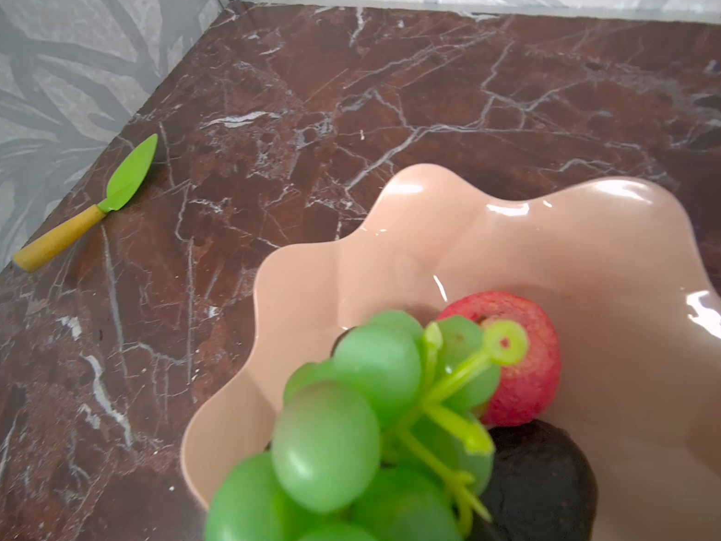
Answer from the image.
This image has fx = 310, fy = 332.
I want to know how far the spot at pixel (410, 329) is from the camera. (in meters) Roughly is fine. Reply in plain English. It's roughly 0.09 metres from the lens.
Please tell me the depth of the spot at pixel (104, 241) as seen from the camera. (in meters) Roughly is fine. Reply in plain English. It's about 0.36 metres away.
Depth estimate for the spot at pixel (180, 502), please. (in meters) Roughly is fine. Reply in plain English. The depth is 0.21 metres.
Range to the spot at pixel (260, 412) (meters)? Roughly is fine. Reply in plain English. Its depth is about 0.17 metres.
